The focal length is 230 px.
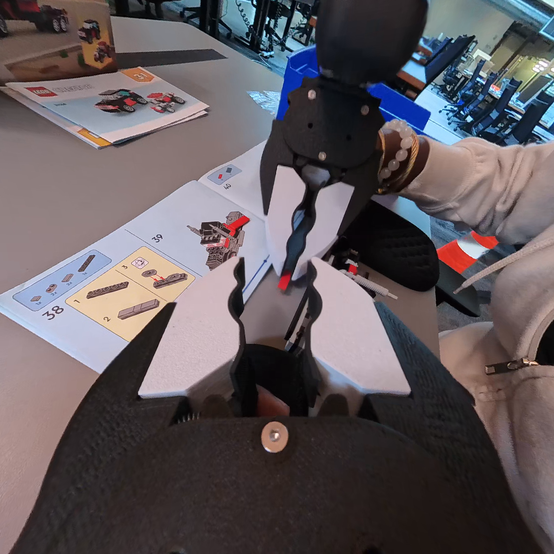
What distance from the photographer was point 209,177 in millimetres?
278

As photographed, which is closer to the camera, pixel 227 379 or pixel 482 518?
pixel 482 518

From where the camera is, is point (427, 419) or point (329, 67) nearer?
point (427, 419)

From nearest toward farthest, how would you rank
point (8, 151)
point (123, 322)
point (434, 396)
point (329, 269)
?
point (434, 396) < point (329, 269) < point (123, 322) < point (8, 151)

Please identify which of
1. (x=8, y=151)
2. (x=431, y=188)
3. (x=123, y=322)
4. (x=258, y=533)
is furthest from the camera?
(x=431, y=188)

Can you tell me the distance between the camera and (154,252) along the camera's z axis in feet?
0.650

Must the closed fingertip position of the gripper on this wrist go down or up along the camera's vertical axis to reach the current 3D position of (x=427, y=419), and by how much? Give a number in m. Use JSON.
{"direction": "down", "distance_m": 0.044}

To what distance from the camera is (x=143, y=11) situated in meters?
2.123

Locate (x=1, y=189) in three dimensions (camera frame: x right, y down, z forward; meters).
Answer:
(-0.219, -0.070, 0.185)

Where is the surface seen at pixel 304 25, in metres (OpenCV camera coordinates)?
(0.536, -4.896, 4.520)

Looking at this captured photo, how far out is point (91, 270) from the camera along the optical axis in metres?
0.172

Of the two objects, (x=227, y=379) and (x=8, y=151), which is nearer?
(x=227, y=379)

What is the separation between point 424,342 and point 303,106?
0.805 ft

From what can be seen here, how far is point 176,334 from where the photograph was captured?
0.257ft

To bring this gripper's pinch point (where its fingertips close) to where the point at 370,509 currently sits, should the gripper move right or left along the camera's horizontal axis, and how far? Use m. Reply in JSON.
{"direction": "right", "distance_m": 0.017}

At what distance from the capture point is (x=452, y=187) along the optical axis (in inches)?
11.10

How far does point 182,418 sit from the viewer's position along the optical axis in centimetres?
6.0

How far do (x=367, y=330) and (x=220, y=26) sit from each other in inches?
191.86

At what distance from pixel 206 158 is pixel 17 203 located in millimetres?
191

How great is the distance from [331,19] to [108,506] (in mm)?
160

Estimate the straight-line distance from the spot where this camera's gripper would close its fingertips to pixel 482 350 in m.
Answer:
0.257

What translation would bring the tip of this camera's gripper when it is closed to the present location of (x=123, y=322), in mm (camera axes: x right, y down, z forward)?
(-104, 41, 16)

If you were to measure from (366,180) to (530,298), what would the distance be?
0.172m

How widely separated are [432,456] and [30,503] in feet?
0.547

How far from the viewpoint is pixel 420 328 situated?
0.826ft

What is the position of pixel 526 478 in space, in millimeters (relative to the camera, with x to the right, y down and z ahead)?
(177, 143, 165)

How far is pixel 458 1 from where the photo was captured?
4575mm
